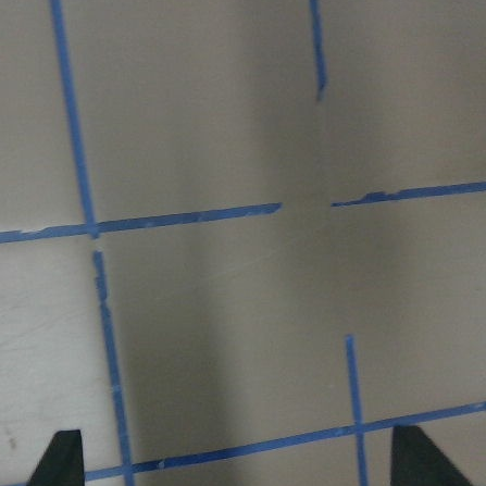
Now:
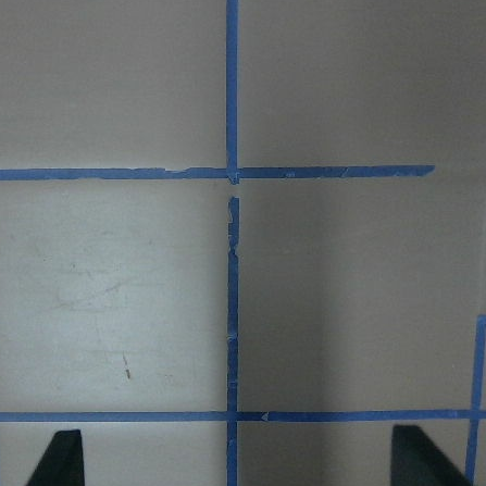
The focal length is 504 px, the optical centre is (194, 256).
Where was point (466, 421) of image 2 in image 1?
[353, 436]
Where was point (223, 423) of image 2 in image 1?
[119, 478]
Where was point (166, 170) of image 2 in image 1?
[23, 232]
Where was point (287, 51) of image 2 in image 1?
[130, 107]
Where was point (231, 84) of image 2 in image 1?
[79, 142]
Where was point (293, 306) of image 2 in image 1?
[170, 350]
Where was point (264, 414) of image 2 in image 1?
[160, 462]
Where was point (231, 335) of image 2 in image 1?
[114, 388]
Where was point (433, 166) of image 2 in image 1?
[280, 204]
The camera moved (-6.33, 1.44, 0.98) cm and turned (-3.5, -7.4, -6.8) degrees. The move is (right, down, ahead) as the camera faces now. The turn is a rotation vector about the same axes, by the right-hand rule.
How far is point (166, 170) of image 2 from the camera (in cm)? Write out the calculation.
Same point in image 1: (23, 232)
Lens distortion: small
With the camera's turn undone = (23, 232) rotated by (3.5, 7.4, 6.8) degrees = (98, 187)
Disparity in x = 98 - 166 = -68 px
Pixels from centre = 98 - 194 = -96 px
Depth = (focal length × move right - pixels from centre × move ahead) / disparity = (504 × (-6.33) - (-96) × 0.98) / (-68) = (-3190.32 - (-94.08)) / (-68) = -3096.24 / (-68) = 45.5 cm
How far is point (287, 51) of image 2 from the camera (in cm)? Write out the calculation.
Same point in image 1: (130, 107)
Lens distortion: small
With the camera's turn undone = (130, 107) rotated by (3.5, 7.4, 6.8) degrees = (215, 71)
Disparity in x = 215 - 287 = -72 px
Pixels from centre = 215 - 194 = 21 px
Depth = (focal length × move right - pixels from centre × move ahead) / disparity = (504 × (-6.33) - 21 × 0.98) / (-72) = (-3190.32 - 20.58) / (-72) = -3210.9 / (-72) = 44.6 cm
